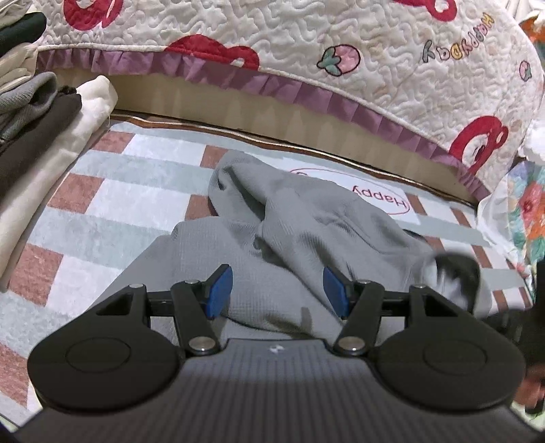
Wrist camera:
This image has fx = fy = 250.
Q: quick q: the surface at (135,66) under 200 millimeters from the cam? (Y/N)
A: N
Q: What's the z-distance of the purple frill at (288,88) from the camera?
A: 427 millimeters
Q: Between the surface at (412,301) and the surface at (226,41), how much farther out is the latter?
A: 272 millimeters
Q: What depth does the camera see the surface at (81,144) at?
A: 310 millimeters
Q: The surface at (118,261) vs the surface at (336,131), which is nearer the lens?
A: the surface at (118,261)
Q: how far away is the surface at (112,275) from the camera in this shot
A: 223 millimeters
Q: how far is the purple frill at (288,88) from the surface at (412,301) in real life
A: 434 millimeters
